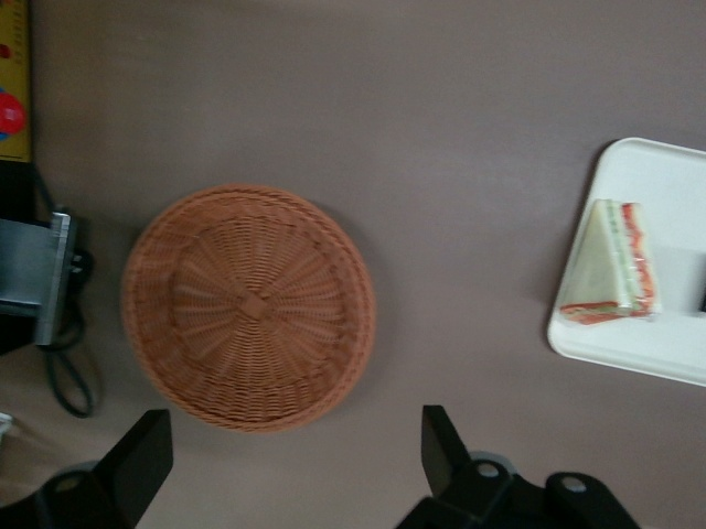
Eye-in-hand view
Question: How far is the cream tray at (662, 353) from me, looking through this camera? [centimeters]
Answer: Seen from the camera, the cream tray at (662, 353) lies at a depth of 52.3 centimeters.

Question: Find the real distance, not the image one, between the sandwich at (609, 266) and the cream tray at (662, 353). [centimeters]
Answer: A straight line from the sandwich at (609, 266) to the cream tray at (662, 353) would be 16.8 centimeters long.

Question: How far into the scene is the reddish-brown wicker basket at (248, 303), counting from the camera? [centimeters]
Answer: Looking through the camera, the reddish-brown wicker basket at (248, 303) is about 52.4 centimeters away.

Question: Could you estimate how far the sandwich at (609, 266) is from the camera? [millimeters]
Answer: The range from the camera to the sandwich at (609, 266) is 451 millimeters.

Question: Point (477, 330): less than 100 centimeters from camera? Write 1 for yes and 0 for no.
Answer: 1

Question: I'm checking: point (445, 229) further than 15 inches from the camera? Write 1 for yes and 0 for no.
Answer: 1

